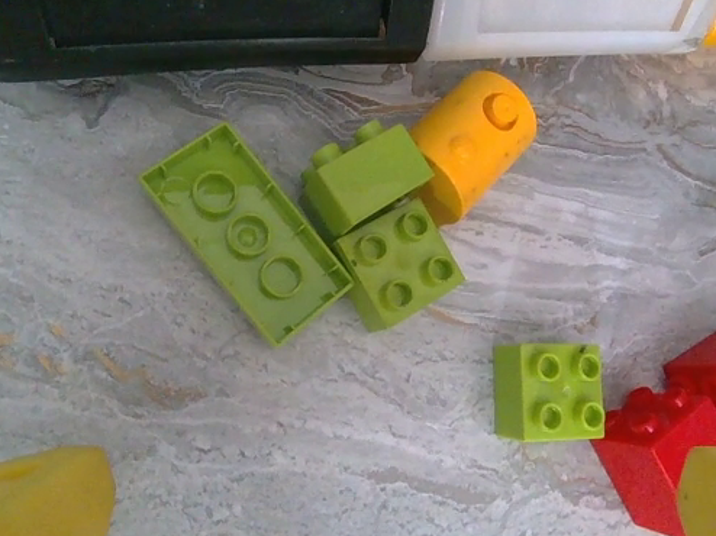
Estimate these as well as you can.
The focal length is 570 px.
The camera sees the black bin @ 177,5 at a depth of 15 cm.
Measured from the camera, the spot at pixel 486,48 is 19 cm away.
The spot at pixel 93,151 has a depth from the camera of 18 cm.
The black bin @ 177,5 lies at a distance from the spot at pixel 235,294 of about 8 cm.
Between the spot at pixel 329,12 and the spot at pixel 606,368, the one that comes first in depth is the spot at pixel 329,12.
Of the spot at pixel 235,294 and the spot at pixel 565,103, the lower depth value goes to the spot at pixel 235,294.
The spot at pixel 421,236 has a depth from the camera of 18 cm.
